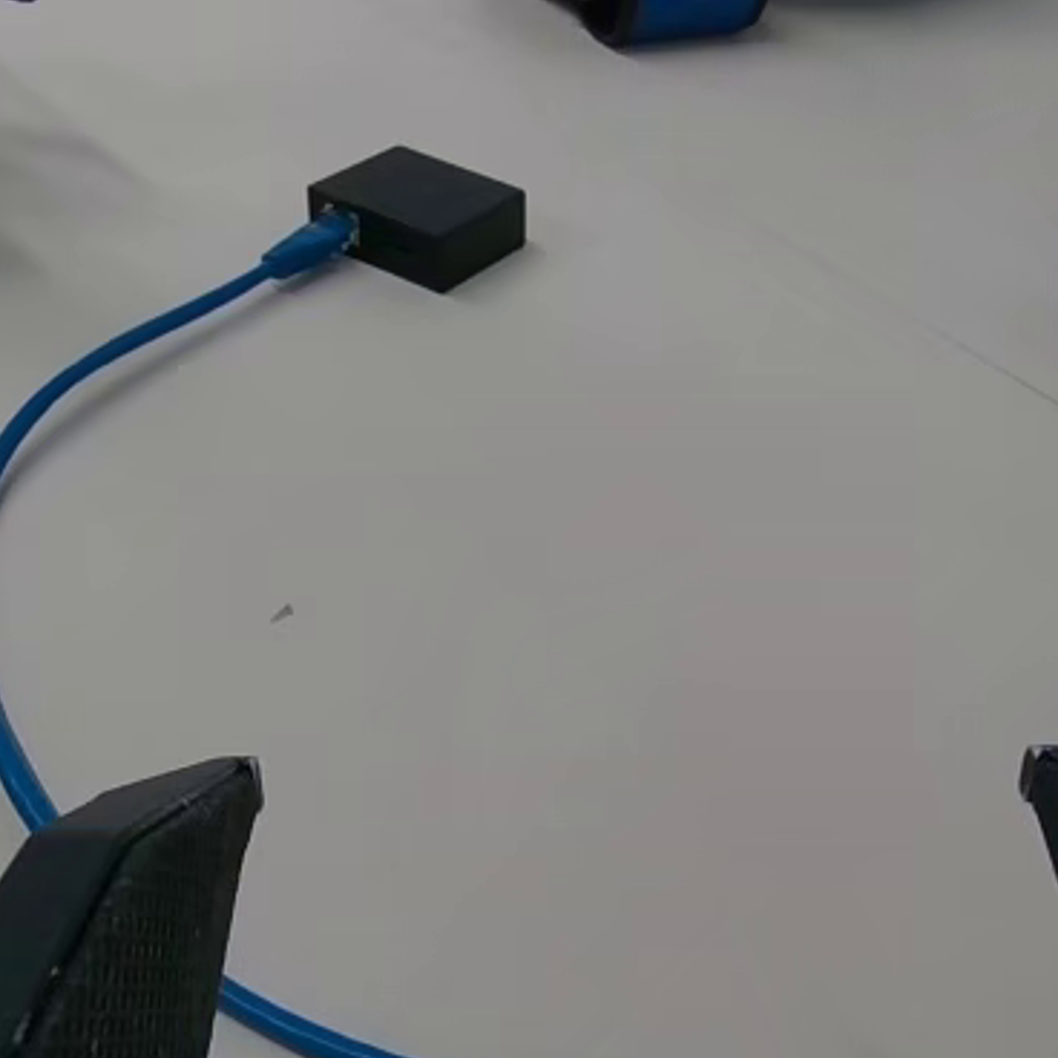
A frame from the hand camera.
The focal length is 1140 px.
Q: Estimate the actual length of the small black box at 441,225.
A: 6 centimeters
B: 2 centimeters
C: 3 centimeters
D: 1 centimeter
A: A
